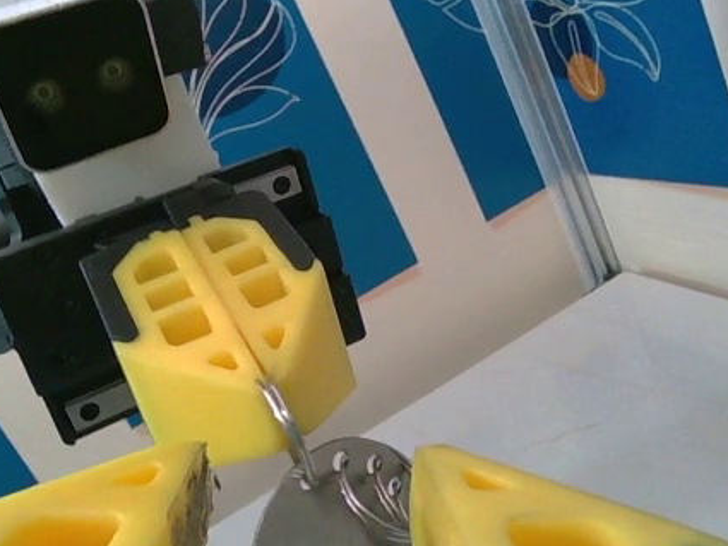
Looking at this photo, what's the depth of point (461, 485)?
Roughly 8.0 cm from the viewpoint.

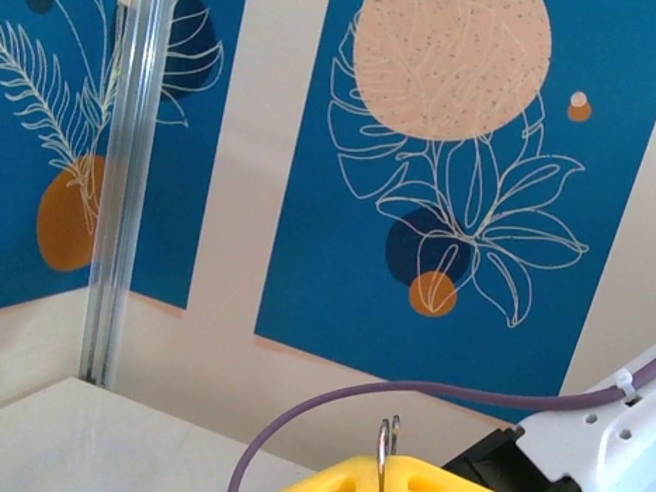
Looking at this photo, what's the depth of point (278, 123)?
Roughly 75.1 cm from the viewpoint.

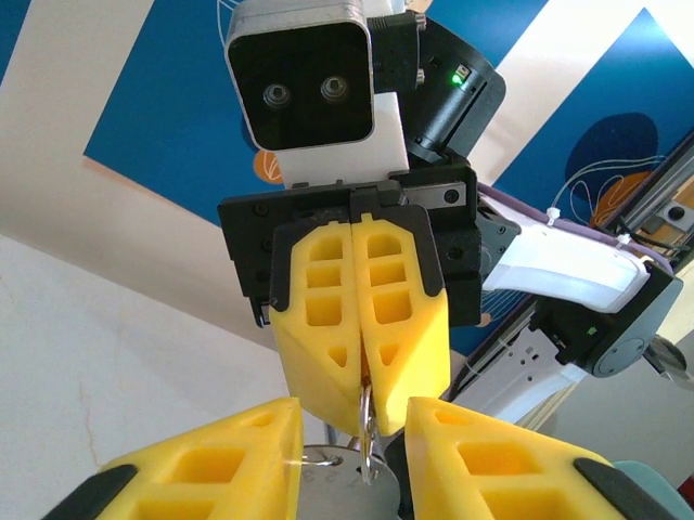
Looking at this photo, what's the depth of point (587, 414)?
Roughly 177.9 cm from the viewpoint.

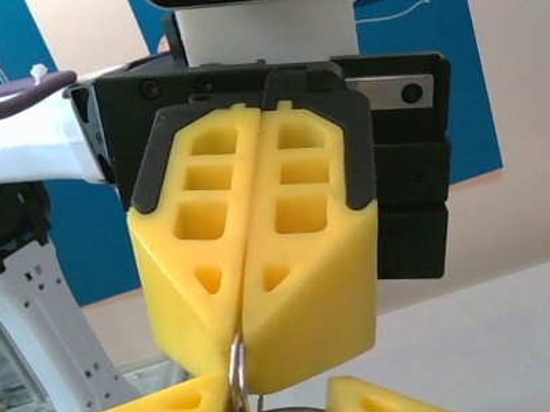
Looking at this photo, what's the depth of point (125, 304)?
Roughly 83.6 cm from the viewpoint.

